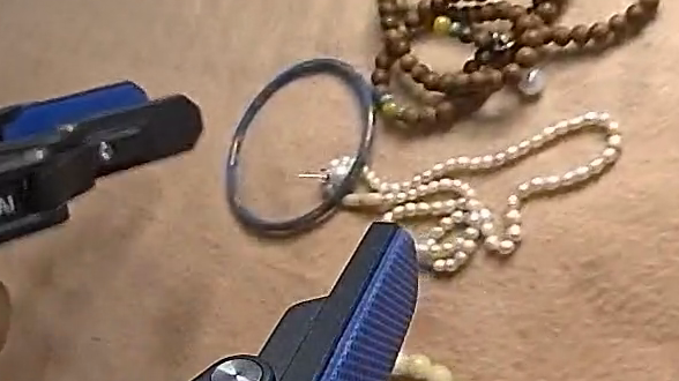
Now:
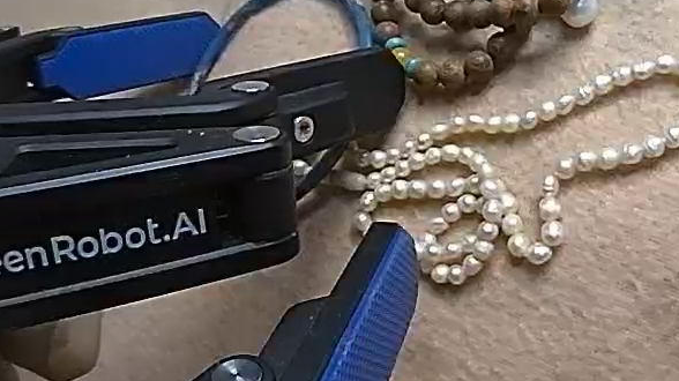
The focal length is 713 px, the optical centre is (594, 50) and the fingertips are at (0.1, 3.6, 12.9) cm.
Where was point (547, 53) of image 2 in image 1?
[511, 113]
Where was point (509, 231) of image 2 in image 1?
[486, 233]
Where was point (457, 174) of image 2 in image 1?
[450, 197]
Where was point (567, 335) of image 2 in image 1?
[524, 302]
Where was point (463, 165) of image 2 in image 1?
[454, 191]
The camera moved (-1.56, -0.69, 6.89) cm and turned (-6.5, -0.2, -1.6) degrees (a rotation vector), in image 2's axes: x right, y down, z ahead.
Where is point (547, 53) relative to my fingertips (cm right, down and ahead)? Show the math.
Same point in image 1: (511, 113)
Lens distortion: small
Without the rotation = (511, 113) rotated by (6.5, 0.2, 1.6) degrees = (513, 30)
Shift in x = 513 − 547 = -34 px
Pixels from centre = 513 − 594 = -81 px
Depth = (focal length × move right − pixels from centre × move ahead) / shift = (713 × (-1.56) − (-81) × 6.89) / (-34) = (-1112.28 − (-558.09)) / (-34) = -554.19 / (-34) = 16.3 cm
Right of the camera = (x − centre x) × depth / focal length = (547 − 594) × 16.3 / 713 = -1.1 cm
Down from the camera = (y − centre y) × depth / focal length = (53 − 50) × 16.3 / 713 = 0.1 cm
Offset = (right, down, depth) − fingertips = (-1.1, 0.1, 16.3) − (0.1, 3.6, 12.9) = (-1.2, -3.5, 3.4) cm
Between the fingers? no
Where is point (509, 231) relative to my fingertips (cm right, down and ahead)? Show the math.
Same point in image 1: (486, 233)
Lens distortion: small
Without the rotation = (486, 233) rotated by (6.5, 0.2, 1.6) degrees = (487, 146)
Shift in y = 146 − 231 = -85 px
Pixels from centre = 146 − 50 = 96 px
Depth = (focal length × move down − pixels from centre × move ahead) / shift = (713 × (-0.69) − 96 × 6.89) / (-85) = (-491.97 − 661.44) / (-85) = -1153.41 / (-85) = 13.6 cm
Right of the camera = (x − centre x) × depth / focal length = (509 − 594) × 13.6 / 713 = -1.6 cm
Down from the camera = (y − centre y) × depth / focal length = (231 − 50) × 13.6 / 713 = 3.5 cm
Offset = (right, down, depth) − fingertips = (-1.6, 3.5, 13.6) − (0.1, 3.6, 12.9) = (-1.7, -0.1, 0.7) cm
Between the fingers? maybe
